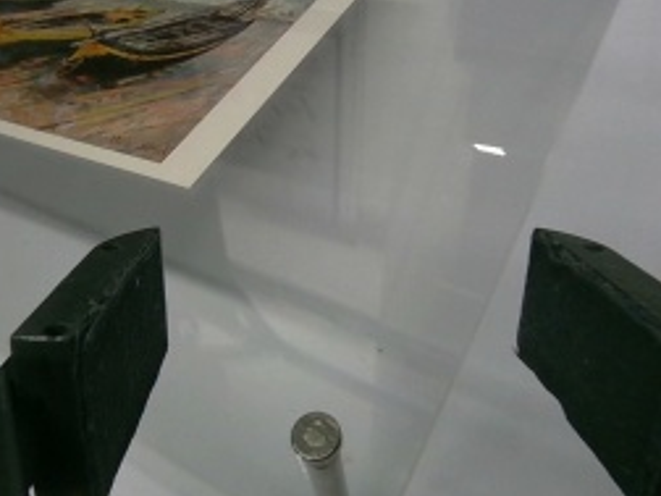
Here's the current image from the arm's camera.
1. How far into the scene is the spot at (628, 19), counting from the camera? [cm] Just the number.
19.1
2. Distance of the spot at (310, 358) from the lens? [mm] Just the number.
164
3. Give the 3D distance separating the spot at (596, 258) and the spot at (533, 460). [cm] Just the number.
7.1
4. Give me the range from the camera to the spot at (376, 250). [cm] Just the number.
17.4
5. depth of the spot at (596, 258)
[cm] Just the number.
8.8
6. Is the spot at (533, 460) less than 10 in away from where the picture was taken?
yes
